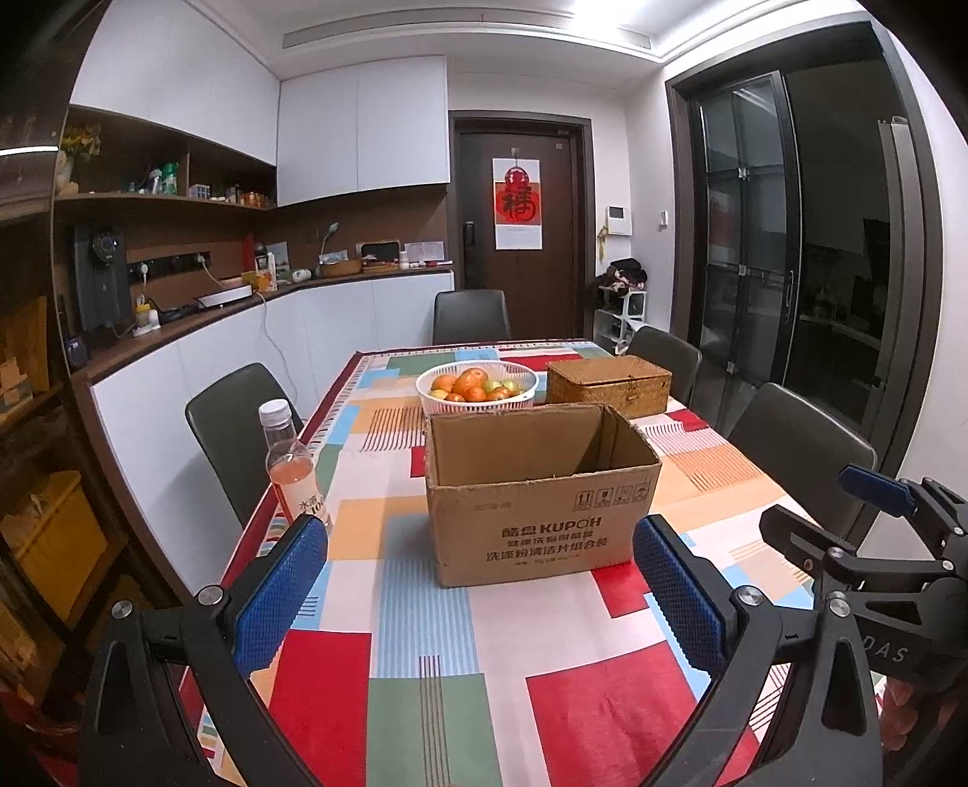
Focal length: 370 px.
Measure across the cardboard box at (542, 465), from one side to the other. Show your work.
Physical size ≈ 20.5 cm
Edge pixels: (538, 406), (551, 576)
Size in pixels = √((551 − 538)² + (576 − 406)²) = 170 px
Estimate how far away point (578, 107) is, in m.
1.865
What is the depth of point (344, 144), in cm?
158.7
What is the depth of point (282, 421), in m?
0.390
